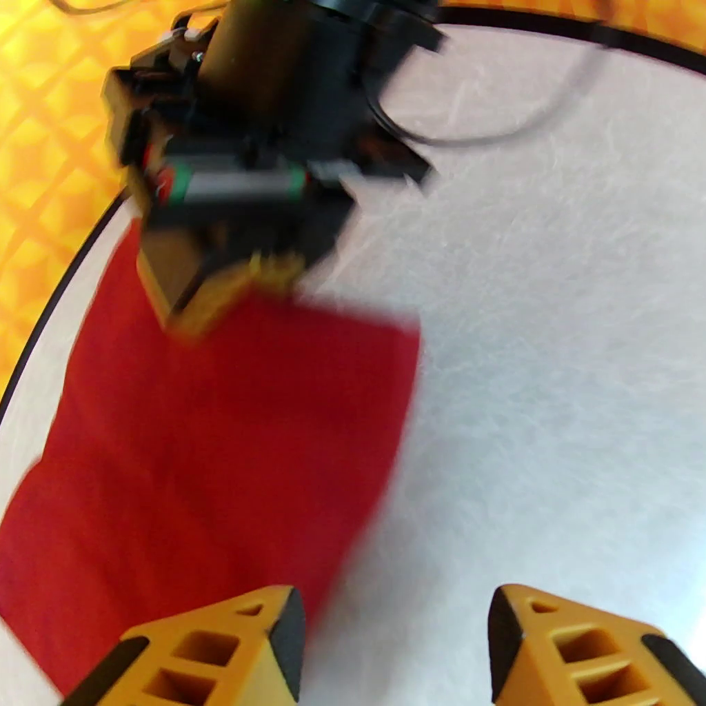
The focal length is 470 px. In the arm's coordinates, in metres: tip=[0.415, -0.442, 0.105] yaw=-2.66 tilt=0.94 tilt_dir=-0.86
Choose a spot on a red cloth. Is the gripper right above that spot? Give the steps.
Red cloth: pixel (221, 467)
Where the gripper would land: (423, 573)
Offset right in the image ~ -0.092 m
Offset up in the image ~ 0.047 m
Image right, in the arm's axes = (cos(yaw), sin(yaw)) = (cos(-2.66), sin(-2.66)) = (-0.886, -0.463)
Image up, in the arm's axes = (-sin(yaw), cos(yaw)) = (0.463, -0.886)
Move = offset right * image right + offset up * image up = -0.092 * (-0.886, -0.463) + 0.047 * (0.463, -0.886) = (0.103, 0.001) m
Goal = tip + move = (0.415, -0.442) + (0.103, 0.001) = (0.518, -0.441) m
Distance to move = sqrt(0.103**2 + 0.001**2) = 0.103 m
Lined up (within 0.02 m)? 0.103 >= 0.02, so no
